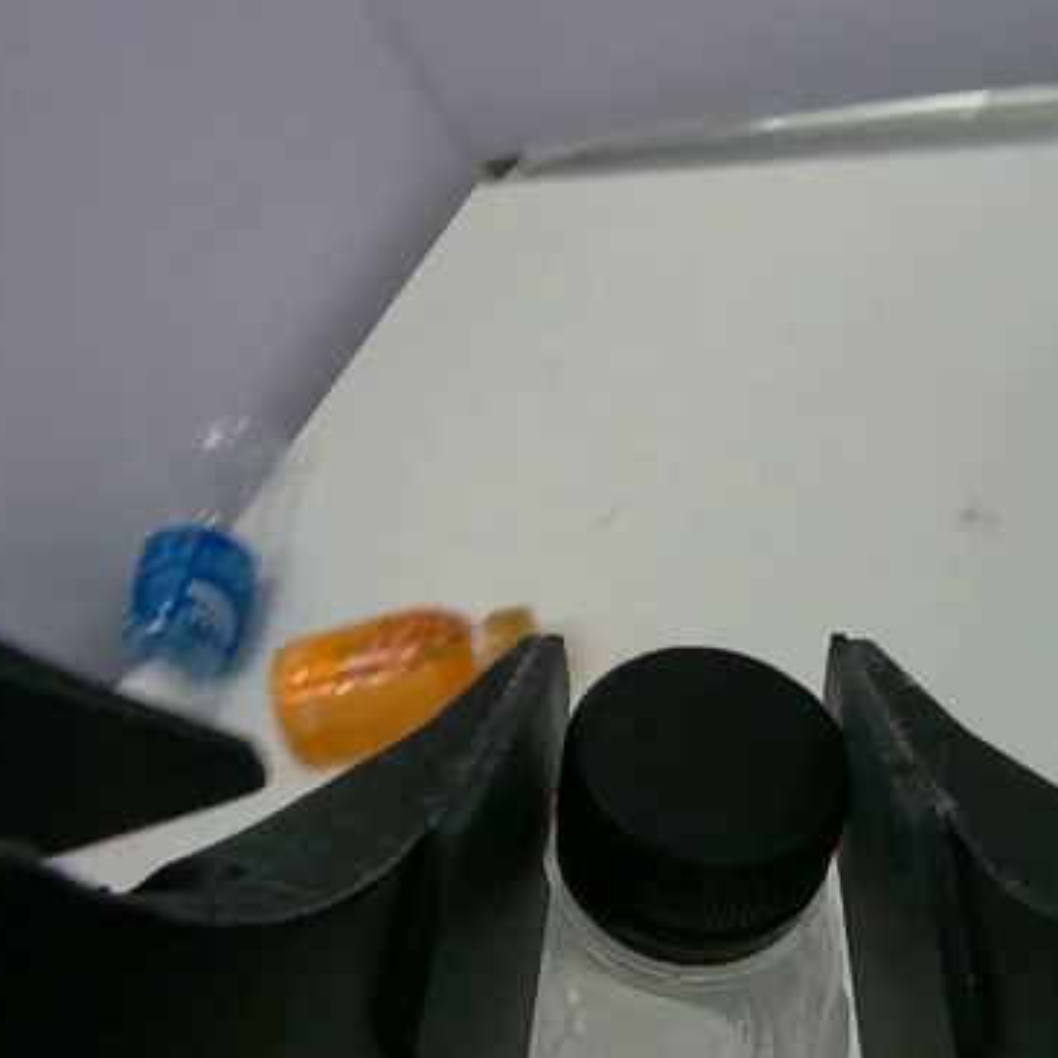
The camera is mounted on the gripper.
Hey, how wide's the blue-labelled bottle seen at x=193, y=588? Reply in plain English.
Around 5.9 cm across.

what is distance between the blue-labelled bottle seen at x=193, y=588 and the orange bottle seen at x=370, y=678
Reply in plain English.
17.6 cm or so.

